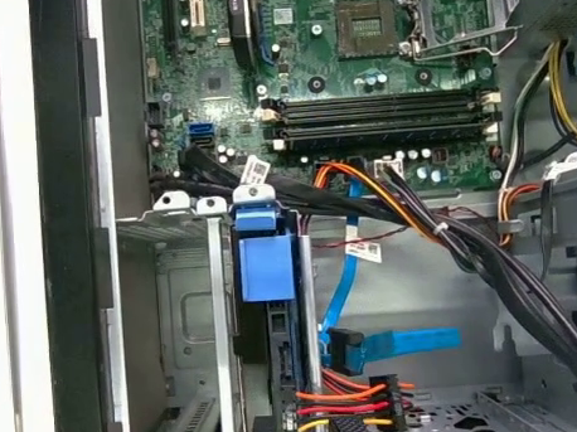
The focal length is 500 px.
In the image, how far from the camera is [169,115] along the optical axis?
35.2cm

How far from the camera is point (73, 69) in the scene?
7.63 inches

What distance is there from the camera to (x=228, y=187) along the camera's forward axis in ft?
0.949

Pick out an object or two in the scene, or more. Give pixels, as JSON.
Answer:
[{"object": "flat blue disk wire", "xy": [389, 341]}]

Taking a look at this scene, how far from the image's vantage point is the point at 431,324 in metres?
0.358

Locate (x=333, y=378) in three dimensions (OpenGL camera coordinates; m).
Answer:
(0.019, -0.071, -0.215)

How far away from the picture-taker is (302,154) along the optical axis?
1.142 feet

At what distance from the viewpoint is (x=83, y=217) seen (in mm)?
188

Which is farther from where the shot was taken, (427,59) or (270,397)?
(427,59)

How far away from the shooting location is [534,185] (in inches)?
12.52

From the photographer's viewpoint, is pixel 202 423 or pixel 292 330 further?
pixel 202 423

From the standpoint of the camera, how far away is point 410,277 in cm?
36.2

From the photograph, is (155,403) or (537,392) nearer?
(155,403)

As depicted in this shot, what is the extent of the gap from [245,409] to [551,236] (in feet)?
0.632

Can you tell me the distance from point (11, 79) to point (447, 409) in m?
0.395

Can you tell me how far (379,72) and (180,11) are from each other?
0.477ft

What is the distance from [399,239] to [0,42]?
333 mm

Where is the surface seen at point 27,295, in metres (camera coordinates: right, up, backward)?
(-0.193, -0.058, -0.358)
